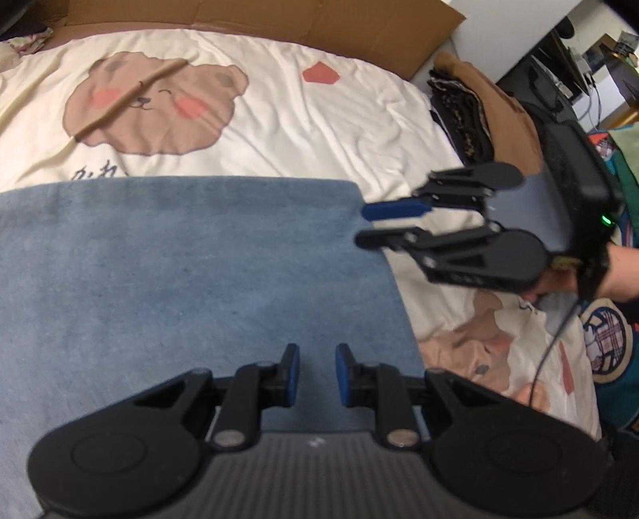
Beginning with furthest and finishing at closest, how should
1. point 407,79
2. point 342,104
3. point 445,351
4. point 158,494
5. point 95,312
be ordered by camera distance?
point 407,79 > point 342,104 > point 445,351 > point 95,312 > point 158,494

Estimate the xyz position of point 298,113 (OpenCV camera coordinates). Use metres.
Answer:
(-0.019, -0.186, 0.292)

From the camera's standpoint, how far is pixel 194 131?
0.227m

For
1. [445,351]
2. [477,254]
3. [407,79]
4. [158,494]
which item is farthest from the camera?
[407,79]

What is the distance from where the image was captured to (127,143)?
19.4cm

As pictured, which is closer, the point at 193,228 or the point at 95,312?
the point at 95,312

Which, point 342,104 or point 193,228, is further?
point 342,104

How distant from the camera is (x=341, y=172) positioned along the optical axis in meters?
0.277

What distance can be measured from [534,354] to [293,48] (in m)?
0.577

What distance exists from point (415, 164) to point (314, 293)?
0.813 feet

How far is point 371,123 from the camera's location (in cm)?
34.0

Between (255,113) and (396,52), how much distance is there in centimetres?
34.4

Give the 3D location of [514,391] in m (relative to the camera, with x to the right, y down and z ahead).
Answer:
(0.228, 0.130, 0.262)

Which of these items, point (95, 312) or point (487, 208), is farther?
point (487, 208)

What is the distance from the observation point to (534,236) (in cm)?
14.9

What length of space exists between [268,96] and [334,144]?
100 millimetres

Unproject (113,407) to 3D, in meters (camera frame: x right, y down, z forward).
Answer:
(-0.055, 0.035, 0.060)

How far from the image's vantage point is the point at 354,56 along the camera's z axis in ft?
1.376

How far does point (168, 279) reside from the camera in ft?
0.520

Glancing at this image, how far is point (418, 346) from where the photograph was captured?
0.215 metres

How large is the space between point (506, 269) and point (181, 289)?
0.192m

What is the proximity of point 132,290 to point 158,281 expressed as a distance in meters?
0.017

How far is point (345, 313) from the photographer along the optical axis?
0.198 m
